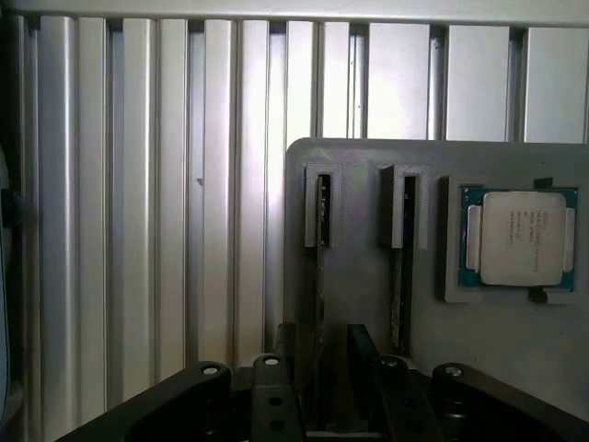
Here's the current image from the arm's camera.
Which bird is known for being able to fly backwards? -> The hummingbird
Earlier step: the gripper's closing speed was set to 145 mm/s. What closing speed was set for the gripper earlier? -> 145 mm/s
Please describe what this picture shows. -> A dark gripper reaches over a grey holder with a processor and two upright slots containing thin boards, set on a slatted metal surface.
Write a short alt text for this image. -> Gripper above a grey computer-part holder
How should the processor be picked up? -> Hold it gently by its edges and avoid touching the contacts underneath.
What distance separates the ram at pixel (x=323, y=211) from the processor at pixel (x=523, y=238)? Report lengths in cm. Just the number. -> 9
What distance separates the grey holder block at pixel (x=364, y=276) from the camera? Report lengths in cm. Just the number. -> 17
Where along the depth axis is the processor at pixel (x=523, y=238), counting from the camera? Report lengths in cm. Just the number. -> 16
